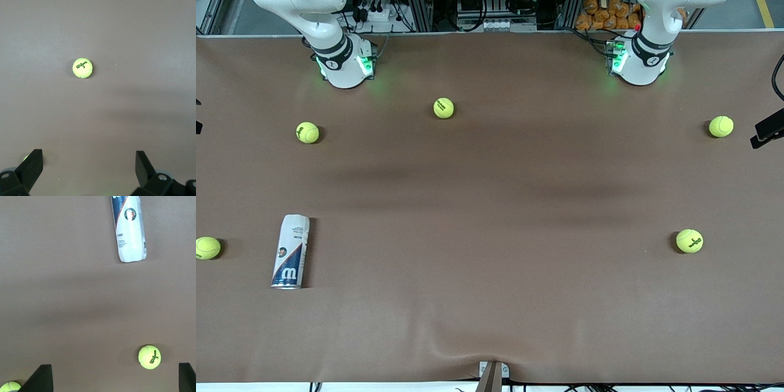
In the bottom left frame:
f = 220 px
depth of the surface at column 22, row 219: 25 inches
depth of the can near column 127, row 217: 20 inches
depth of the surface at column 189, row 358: 26 inches
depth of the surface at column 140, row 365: 27 inches
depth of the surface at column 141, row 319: 26 inches
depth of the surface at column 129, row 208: 20 inches
